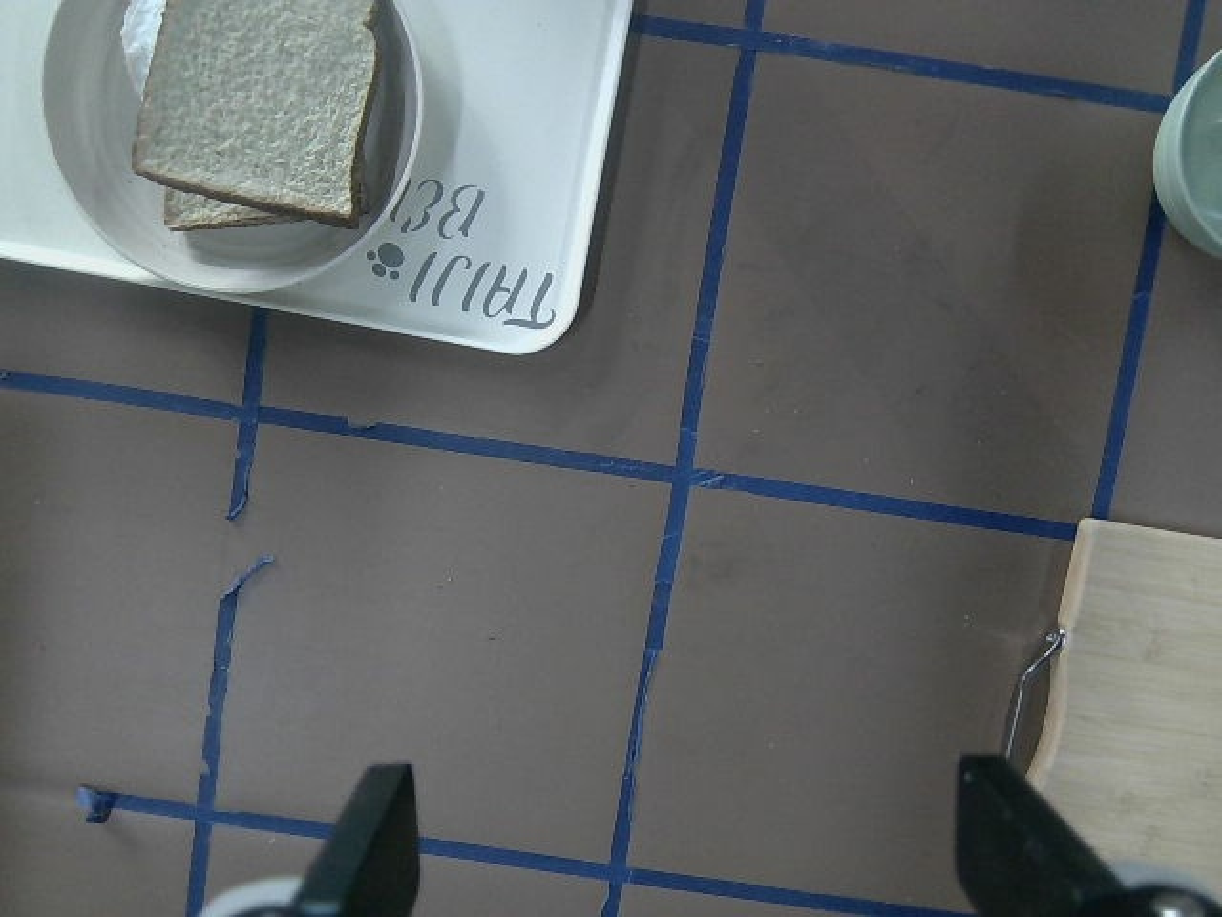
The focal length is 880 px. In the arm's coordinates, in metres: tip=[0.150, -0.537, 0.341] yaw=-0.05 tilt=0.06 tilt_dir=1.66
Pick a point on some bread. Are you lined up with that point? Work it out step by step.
Bread: pixel (260, 85)
Going straight down, the gripper lands at: (643, 538)
Offset right in the picture ≈ -0.187 m
Offset up in the picture ≈ 0.234 m
Picture right, in the arm's axes = (cos(yaw), sin(yaw)) = (cos(-0.05), sin(-0.05)) = (0.999, -0.050)
Picture up, in the arm's axes = (-sin(yaw), cos(yaw)) = (0.050, 0.999)
Move = offset right · picture right + offset up · picture up = -0.187 · (0.999, -0.050) + 0.234 · (0.050, 0.999) = (-0.175, 0.243) m
Goal = tip + move = (0.150, -0.537) + (-0.175, 0.243) = (-0.025, -0.294) m
Length of the move = √((-0.175)² + 0.243²) = 0.299 m
Lined up (within 0.02 m)? 0.299 ≥ 0.02, so no
